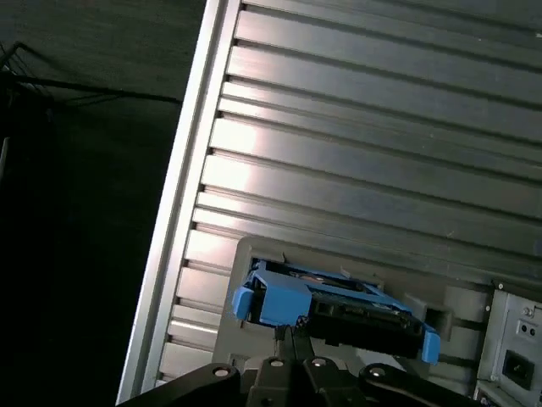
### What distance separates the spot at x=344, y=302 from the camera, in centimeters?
19.7

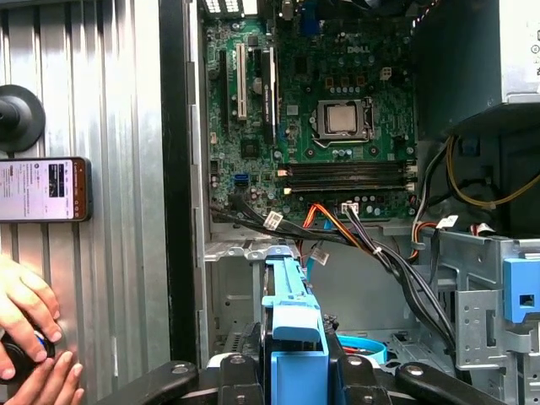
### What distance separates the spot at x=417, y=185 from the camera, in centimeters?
39.7

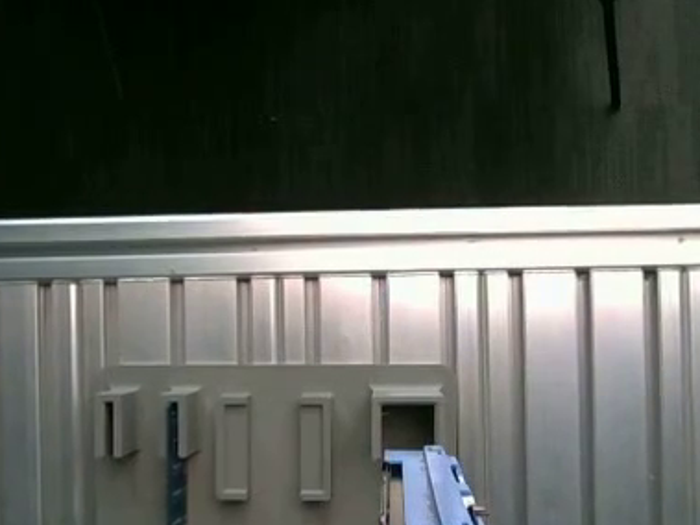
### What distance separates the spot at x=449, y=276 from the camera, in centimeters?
42.8

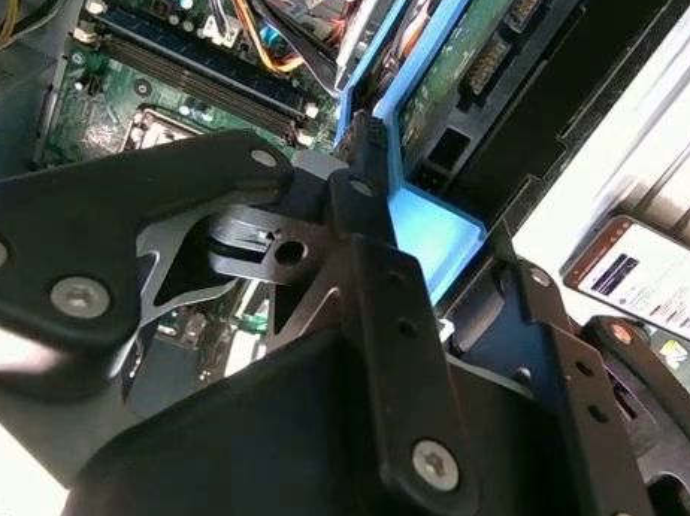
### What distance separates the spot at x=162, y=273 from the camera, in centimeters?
9.3

